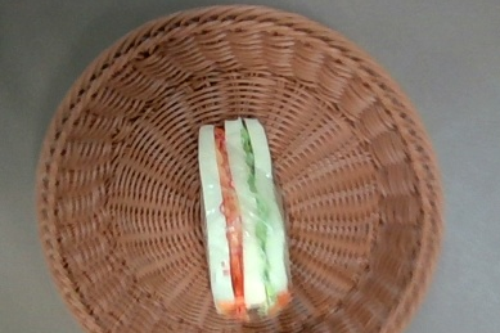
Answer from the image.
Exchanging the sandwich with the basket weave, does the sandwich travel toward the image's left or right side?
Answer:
Right
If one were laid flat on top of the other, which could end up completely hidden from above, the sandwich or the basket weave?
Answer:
The sandwich
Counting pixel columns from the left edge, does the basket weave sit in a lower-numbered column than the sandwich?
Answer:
No
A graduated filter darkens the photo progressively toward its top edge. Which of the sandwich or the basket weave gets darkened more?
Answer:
The basket weave
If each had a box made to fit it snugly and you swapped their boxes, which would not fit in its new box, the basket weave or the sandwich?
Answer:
The basket weave
